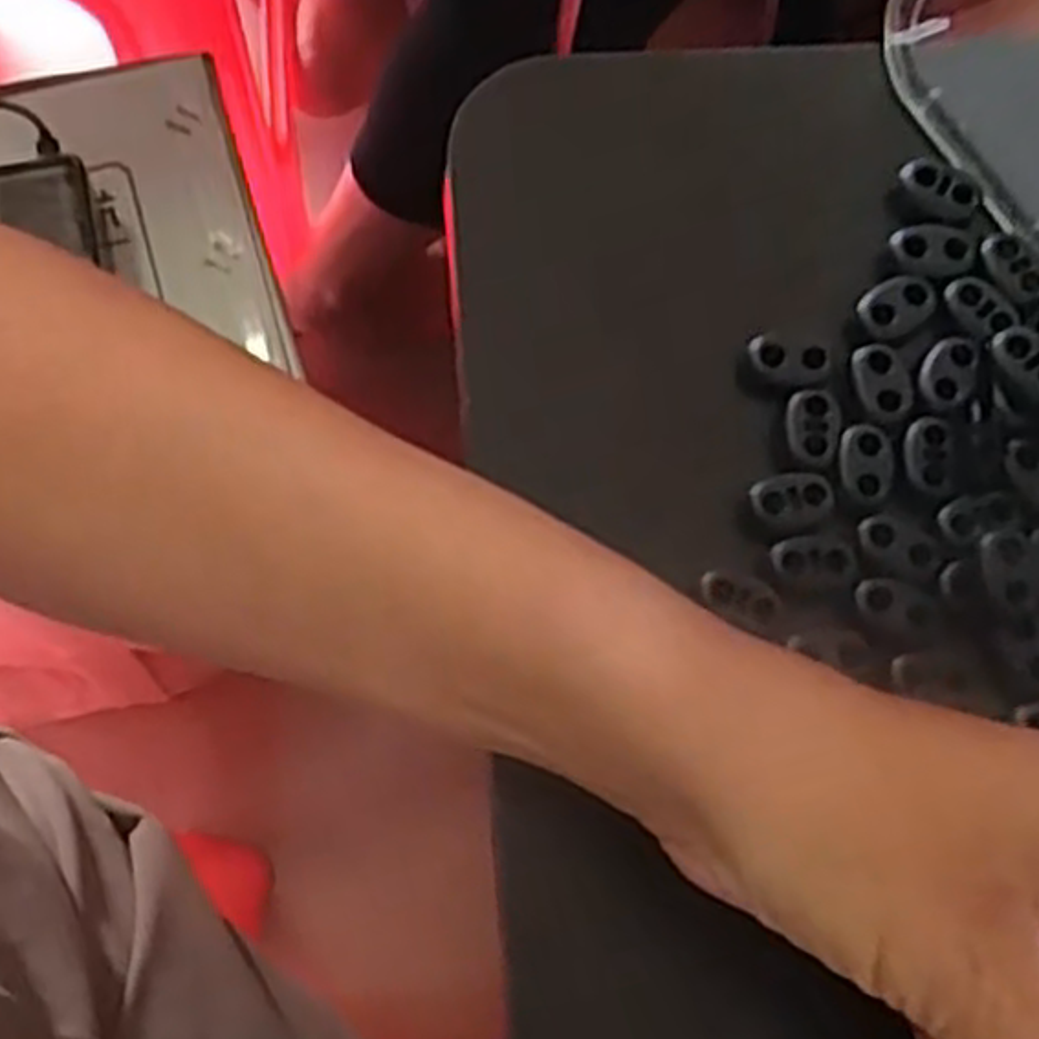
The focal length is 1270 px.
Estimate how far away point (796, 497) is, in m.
0.304
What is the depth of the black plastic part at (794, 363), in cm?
31.5
